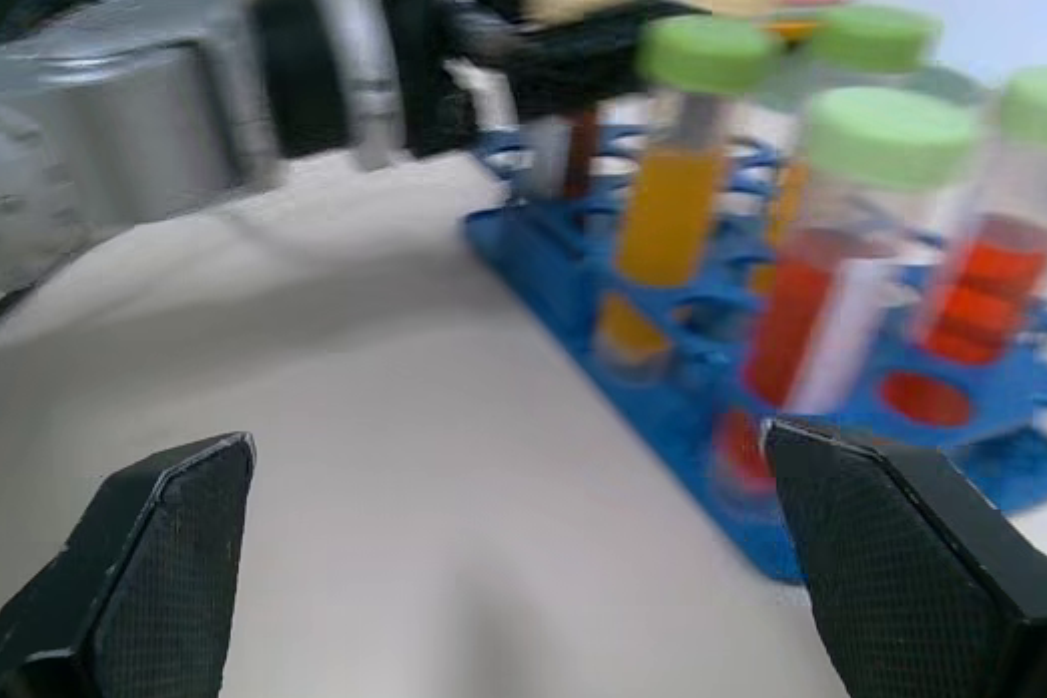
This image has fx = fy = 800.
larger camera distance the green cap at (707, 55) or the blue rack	blue rack
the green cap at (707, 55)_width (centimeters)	3
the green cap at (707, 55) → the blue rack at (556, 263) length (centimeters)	9
